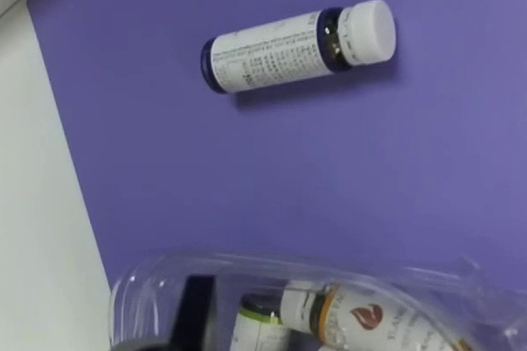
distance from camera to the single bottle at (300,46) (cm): 24.1
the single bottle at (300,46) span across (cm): 2.4
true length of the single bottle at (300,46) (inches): 3.2
